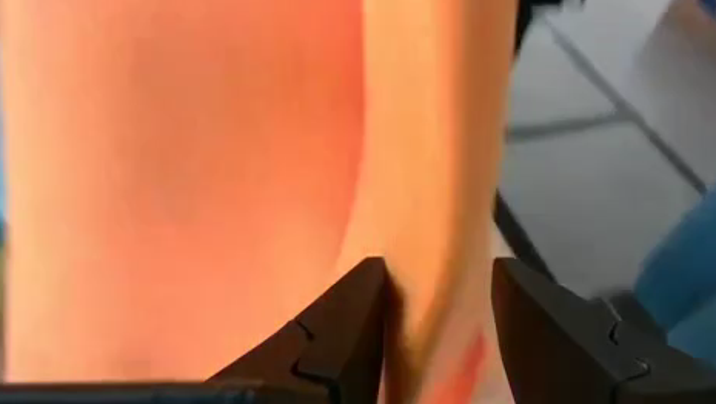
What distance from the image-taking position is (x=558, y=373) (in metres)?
0.072

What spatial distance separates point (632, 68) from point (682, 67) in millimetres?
314

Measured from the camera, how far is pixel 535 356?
0.080 meters

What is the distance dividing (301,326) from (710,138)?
7.804ft

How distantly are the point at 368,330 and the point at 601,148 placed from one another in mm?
1950

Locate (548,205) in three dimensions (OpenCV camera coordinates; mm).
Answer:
(618, 12, 1567)

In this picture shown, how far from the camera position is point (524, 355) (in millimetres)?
85

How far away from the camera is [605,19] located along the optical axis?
2.456 m

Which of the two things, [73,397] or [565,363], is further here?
[565,363]

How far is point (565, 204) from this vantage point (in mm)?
1582

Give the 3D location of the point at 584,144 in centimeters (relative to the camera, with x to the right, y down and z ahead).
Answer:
(84.4, -21.6, 179.0)

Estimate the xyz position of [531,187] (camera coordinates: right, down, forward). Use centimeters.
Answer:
(57.7, -4.9, 161.0)

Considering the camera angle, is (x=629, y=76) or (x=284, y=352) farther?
(x=629, y=76)

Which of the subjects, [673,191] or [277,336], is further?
[673,191]

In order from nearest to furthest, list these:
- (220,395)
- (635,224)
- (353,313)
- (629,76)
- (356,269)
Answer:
(220,395) → (353,313) → (356,269) → (635,224) → (629,76)

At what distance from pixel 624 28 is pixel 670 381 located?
2859mm

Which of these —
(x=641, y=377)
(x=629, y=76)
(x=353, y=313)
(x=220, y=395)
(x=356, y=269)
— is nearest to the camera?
(x=220, y=395)

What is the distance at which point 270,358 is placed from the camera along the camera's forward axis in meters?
0.064

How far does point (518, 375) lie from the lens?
8.8cm

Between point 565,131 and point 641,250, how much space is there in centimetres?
54.3

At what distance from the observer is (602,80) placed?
2089mm

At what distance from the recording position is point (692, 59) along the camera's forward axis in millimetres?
2320

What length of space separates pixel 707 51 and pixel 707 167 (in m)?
0.972
